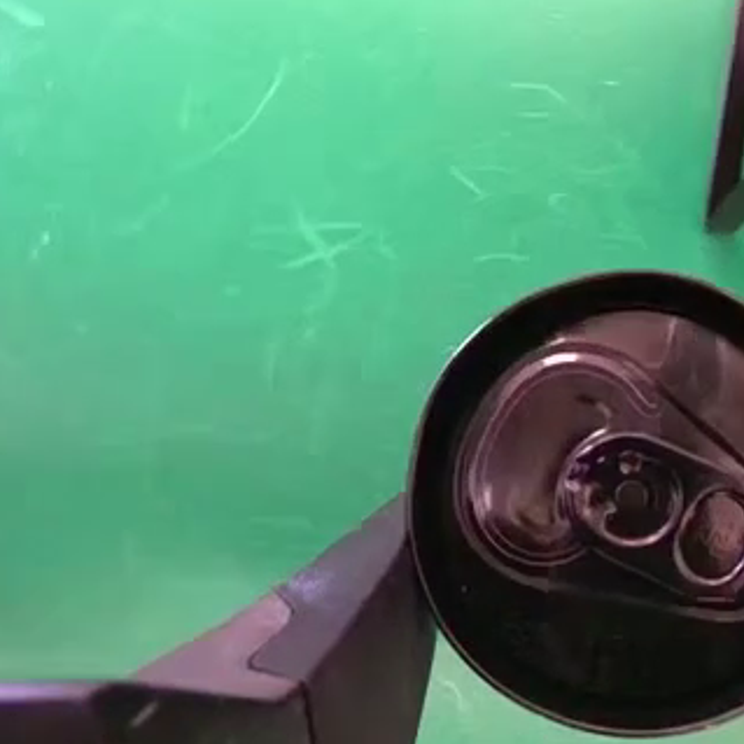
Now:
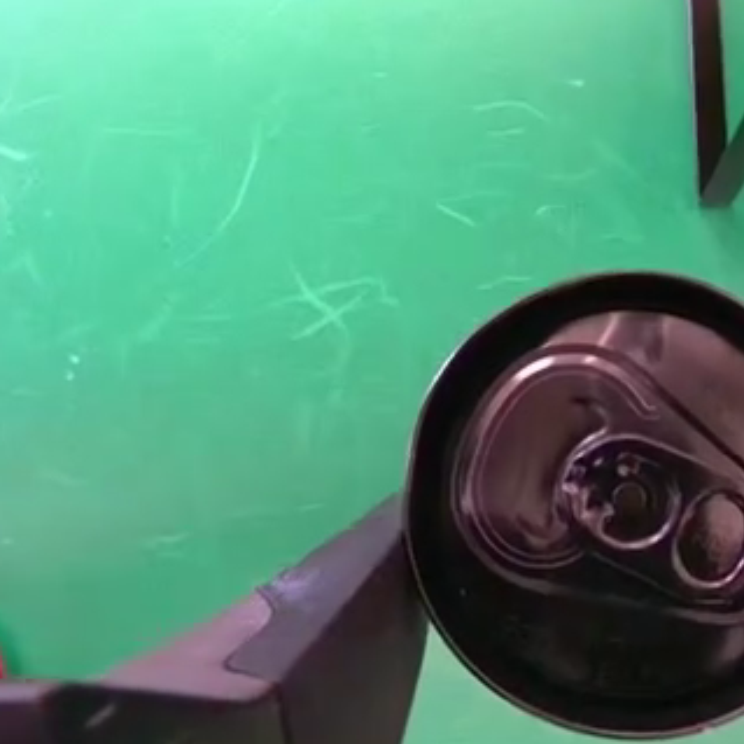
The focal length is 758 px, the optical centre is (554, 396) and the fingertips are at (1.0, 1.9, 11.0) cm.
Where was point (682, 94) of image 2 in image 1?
[711, 113]
